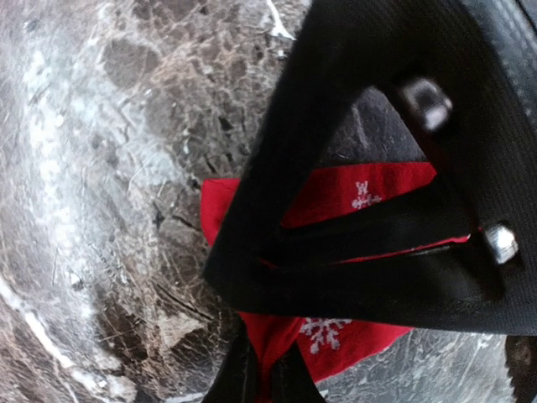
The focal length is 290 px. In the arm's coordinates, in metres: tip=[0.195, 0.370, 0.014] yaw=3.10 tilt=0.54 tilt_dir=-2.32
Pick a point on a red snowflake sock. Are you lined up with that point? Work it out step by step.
Red snowflake sock: at (332, 344)
Where the gripper would land: (257, 342)
Offset right in the picture ~ 0.028 m
Offset up in the picture ~ -0.004 m
Picture right, in the arm's axes = (cos(yaw), sin(yaw)) = (cos(3.10), sin(3.10)) = (-0.999, 0.042)
Picture up, in the arm's axes = (-sin(yaw), cos(yaw)) = (-0.042, -0.999)
Move = offset right * picture right + offset up * picture up = 0.028 * (-0.999, 0.042) + (-0.004) * (-0.042, -0.999) = (-0.028, 0.005) m
Goal = tip + move = (0.195, 0.370) + (-0.028, 0.005) = (0.167, 0.375) m
Distance to move = sqrt((-0.028)**2 + 0.005**2) = 0.028 m
Lined up (within 0.02 m)? 0.028 >= 0.02, so no
